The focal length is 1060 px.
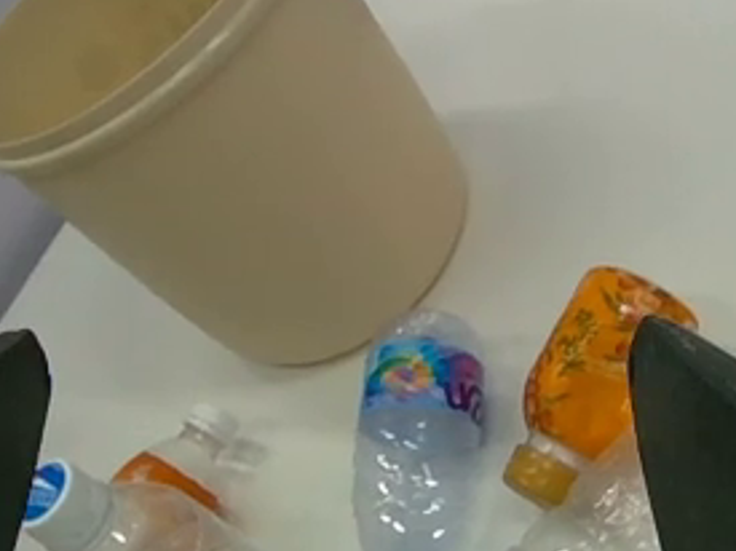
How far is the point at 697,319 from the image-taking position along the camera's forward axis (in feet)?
1.701

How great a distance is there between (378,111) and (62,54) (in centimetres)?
22.7

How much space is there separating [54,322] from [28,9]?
304mm

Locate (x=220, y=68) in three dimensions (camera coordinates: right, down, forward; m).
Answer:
(-0.071, -0.101, 0.508)

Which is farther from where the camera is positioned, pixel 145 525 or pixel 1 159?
pixel 1 159

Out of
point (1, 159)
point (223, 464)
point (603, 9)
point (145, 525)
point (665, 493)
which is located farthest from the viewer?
point (603, 9)

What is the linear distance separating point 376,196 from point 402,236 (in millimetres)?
37

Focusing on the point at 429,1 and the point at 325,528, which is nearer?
the point at 325,528

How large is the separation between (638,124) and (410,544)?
0.298m

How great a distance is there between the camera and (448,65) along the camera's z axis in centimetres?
80.1

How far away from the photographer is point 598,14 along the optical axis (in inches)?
29.15

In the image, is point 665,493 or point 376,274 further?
point 376,274

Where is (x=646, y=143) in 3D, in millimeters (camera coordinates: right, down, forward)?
(170, -81, 641)

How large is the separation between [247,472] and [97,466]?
141mm

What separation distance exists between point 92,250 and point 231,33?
1.501ft

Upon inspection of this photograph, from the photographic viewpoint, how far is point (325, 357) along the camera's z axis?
2.207 feet

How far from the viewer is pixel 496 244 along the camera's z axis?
65.9cm

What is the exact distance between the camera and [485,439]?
1.893ft

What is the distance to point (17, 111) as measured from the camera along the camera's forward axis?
64.0 cm

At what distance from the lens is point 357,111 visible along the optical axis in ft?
1.891

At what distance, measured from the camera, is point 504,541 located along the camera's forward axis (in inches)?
21.13

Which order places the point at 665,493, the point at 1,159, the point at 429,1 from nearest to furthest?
the point at 665,493 < the point at 1,159 < the point at 429,1

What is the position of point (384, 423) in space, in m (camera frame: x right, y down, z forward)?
(0.008, 0.075, 0.547)
